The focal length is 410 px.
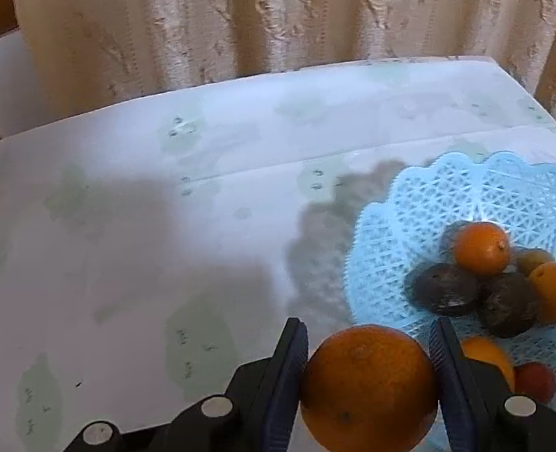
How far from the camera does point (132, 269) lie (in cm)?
27.8

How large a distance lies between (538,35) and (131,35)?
703 mm

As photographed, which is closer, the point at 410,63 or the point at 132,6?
the point at 410,63

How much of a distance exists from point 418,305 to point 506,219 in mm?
95

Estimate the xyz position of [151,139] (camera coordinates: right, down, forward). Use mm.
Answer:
(-119, -78, 362)

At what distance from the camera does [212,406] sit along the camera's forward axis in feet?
0.259

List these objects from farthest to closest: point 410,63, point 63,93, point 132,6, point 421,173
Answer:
1. point 63,93
2. point 132,6
3. point 410,63
4. point 421,173

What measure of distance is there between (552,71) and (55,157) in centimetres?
90.1

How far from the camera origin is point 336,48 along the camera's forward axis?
63.2 cm

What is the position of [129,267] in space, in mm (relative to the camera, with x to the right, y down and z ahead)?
(-107, 29, 279)

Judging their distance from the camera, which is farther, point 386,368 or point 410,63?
point 410,63

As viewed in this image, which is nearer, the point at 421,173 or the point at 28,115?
the point at 421,173

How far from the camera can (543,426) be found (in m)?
0.058

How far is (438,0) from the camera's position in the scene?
61.7 centimetres

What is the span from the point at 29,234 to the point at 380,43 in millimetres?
526

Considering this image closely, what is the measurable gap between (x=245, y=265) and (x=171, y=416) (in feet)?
0.363

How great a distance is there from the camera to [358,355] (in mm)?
100

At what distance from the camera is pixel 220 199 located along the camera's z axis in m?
0.312

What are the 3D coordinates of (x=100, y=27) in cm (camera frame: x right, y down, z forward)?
(-27.6, -28.2, 51.5)

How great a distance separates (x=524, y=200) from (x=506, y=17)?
1.819 ft

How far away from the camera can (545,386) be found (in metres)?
0.177

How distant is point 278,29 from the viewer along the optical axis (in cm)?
51.2

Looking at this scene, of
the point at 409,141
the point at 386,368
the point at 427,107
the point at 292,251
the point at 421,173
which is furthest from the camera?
the point at 427,107
